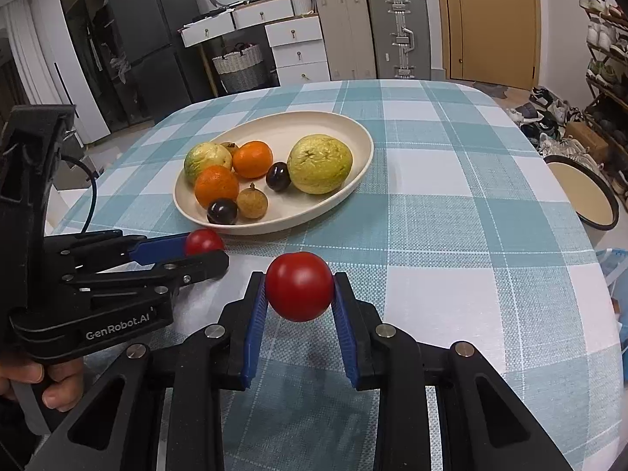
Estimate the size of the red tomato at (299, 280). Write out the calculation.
Real size: about 2.9 cm
Opposite edges: (299, 252), (299, 321)
Size in the image = 321 - 252 = 69 px
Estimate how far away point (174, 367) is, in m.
0.06
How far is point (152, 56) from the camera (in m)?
1.74
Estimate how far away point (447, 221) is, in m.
0.18
